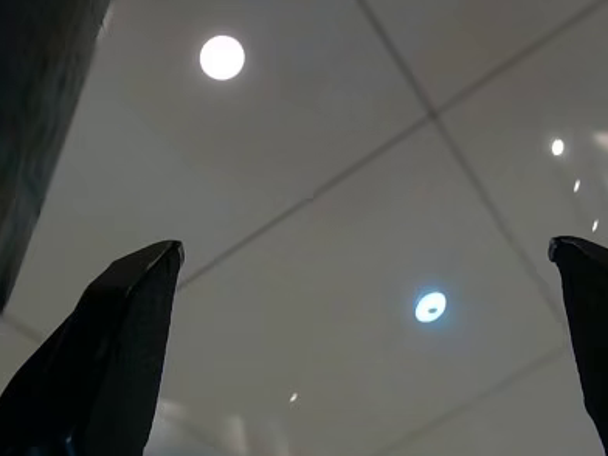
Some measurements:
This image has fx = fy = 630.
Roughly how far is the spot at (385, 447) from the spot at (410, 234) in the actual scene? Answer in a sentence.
The direct distance between the spot at (385, 447) and the spot at (410, 234) works out to 51 cm.
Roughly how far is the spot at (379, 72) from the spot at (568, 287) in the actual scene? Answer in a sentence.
The direct distance between the spot at (379, 72) and the spot at (568, 287) works out to 70 cm.
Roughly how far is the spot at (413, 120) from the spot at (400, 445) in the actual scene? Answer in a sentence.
The direct distance between the spot at (413, 120) and the spot at (400, 445) works out to 68 cm.
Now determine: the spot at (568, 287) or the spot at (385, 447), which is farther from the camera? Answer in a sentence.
Measured from the camera, the farther of the spot at (568, 287) and the spot at (385, 447) is the spot at (385, 447).
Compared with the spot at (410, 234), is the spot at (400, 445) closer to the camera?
no
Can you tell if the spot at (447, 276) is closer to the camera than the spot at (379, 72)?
no
